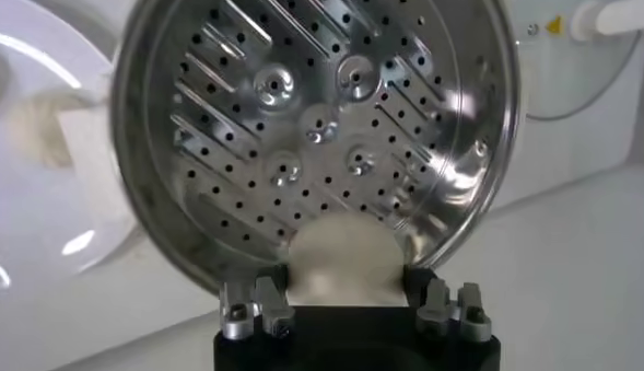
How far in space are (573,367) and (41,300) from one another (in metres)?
0.607

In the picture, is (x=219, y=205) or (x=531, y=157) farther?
(x=531, y=157)

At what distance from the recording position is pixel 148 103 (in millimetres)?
278

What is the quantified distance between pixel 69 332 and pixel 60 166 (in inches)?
8.97

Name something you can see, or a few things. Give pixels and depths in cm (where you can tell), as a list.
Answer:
- holed floor (314, 126): 32.3 cm
- bun (342, 262)

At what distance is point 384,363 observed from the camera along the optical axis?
0.130 metres

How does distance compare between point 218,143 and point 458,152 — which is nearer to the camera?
point 218,143

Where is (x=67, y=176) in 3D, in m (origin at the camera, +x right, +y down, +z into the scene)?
(-0.289, -0.010, 0.413)

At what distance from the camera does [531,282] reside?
449 millimetres

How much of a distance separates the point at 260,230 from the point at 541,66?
18.36 inches

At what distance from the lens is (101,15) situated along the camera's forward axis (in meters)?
0.375

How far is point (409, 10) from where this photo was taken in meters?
0.307

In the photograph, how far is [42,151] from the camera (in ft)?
1.304

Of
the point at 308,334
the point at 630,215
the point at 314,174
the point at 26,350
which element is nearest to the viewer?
the point at 308,334

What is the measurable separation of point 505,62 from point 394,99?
9.5 centimetres

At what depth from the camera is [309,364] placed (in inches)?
5.09

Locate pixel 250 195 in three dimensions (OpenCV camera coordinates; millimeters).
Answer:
(-64, 9, 329)

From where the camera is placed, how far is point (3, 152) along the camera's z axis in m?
0.388
